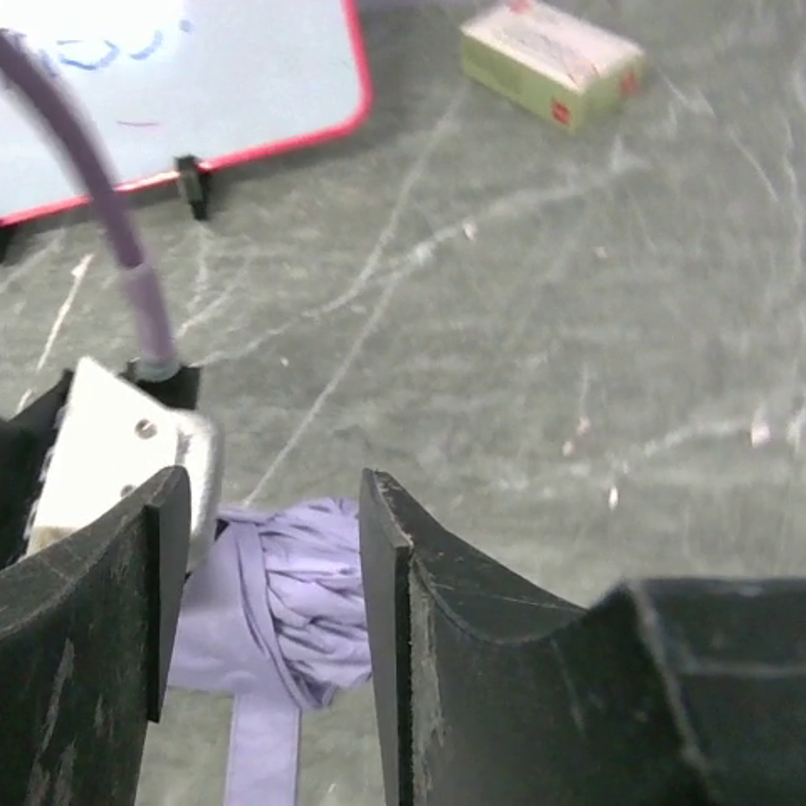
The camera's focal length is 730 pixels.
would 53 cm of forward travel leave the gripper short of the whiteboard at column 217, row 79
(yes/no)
no
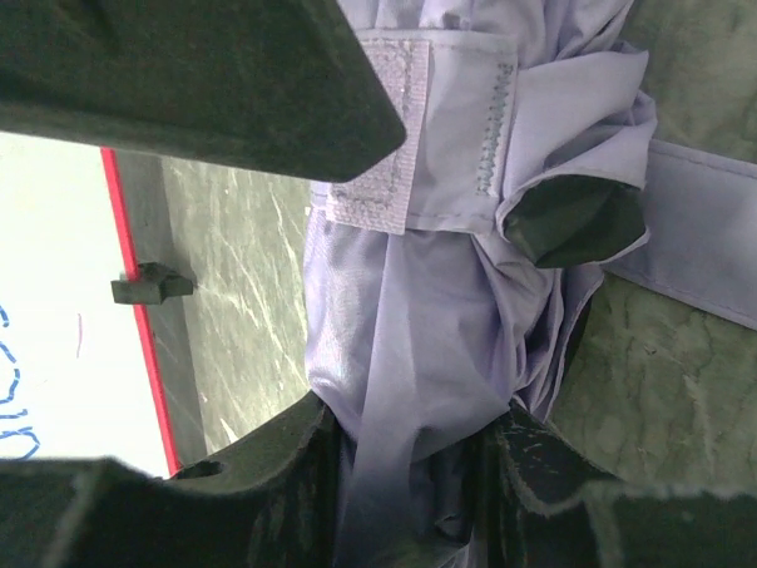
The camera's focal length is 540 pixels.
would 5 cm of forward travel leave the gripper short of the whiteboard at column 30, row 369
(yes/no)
yes
